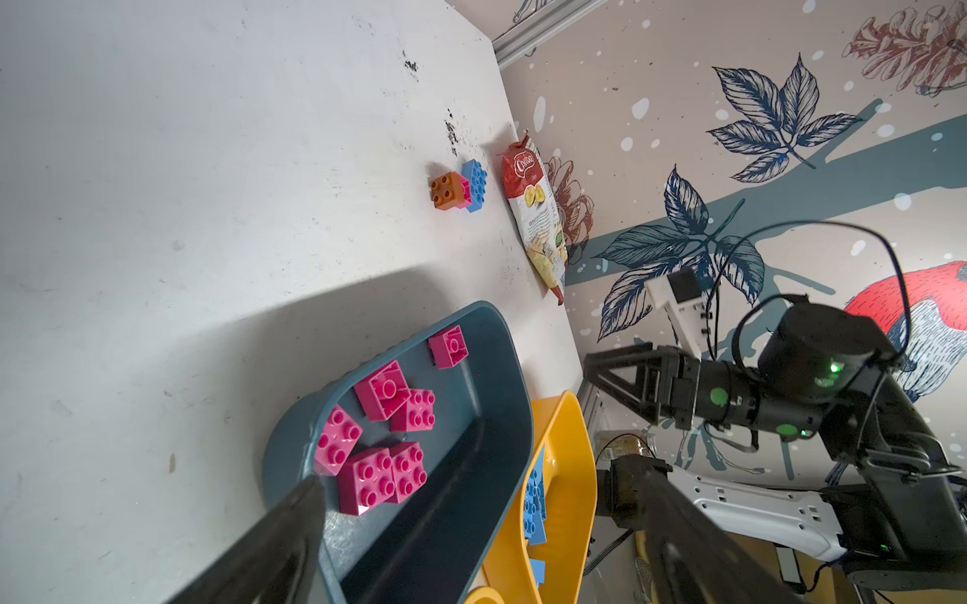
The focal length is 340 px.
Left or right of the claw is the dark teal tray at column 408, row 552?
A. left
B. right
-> A
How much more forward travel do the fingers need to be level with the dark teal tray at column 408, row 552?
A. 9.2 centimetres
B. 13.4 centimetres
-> A
